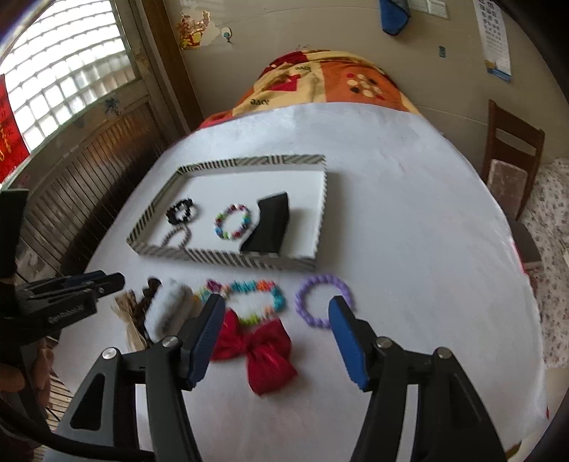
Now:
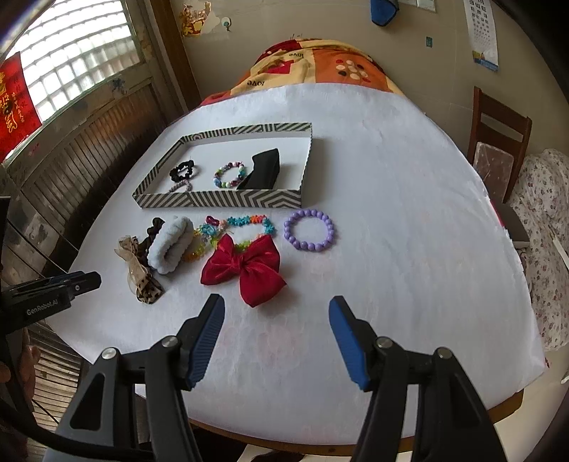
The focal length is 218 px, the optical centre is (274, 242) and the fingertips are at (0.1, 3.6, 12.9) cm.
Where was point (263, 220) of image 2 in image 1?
[271, 288]
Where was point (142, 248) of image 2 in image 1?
[139, 309]
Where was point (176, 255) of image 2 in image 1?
[175, 327]
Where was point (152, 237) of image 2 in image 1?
[148, 301]
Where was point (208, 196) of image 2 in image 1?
[208, 255]
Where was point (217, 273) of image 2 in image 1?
[222, 351]
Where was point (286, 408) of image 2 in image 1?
out of view
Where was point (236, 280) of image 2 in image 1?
[243, 361]
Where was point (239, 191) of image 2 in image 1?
[243, 254]
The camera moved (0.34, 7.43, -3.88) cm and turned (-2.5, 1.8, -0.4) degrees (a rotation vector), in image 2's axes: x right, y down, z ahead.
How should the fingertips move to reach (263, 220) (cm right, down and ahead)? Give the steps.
Match in image 1: (271, 288)
Lens distortion: small
Corrected for the turn = (271, 288) rotated by (2.5, -1.8, 0.4) degrees = (264, 278)
Shift in y = 278 - 220 = 58 px
Pixels from centre = 278 - 242 = 36 px
Depth = (focal length * move down - pixels from centre * move ahead) / shift = (218 * 7.43 - 36 * (-3.88)) / 58 = (1619.74 - (-139.68)) / 58 = 1759.42 / 58 = 30.3 cm
Right of the camera = (x - centre x) * depth / focal length = (263 - 274) * 30.3 / 218 = -1.5 cm
Down from the camera = (y - centre y) * depth / focal length = (220 - 242) * 30.3 / 218 = -3.1 cm
From the fingertips = (right, down, depth) - fingertips = (-1.5, -3.1, 30.3) - (0.1, 3.6, 12.9) = (-1.6, -6.7, 17.4) cm
Between the fingers? no
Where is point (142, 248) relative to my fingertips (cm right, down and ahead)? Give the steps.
Match in image 1: (139, 309)
Lens distortion: too large to triangulate
Estimated depth ≈ 29.7 cm
Right of the camera ≈ -20.7 cm
Down from the camera ≈ 0.9 cm
From the fingertips = (right, down, depth) - fingertips = (-20.7, 0.9, 29.7) - (0.1, 3.6, 12.9) = (-20.8, -2.7, 16.8) cm
Between the fingers? no
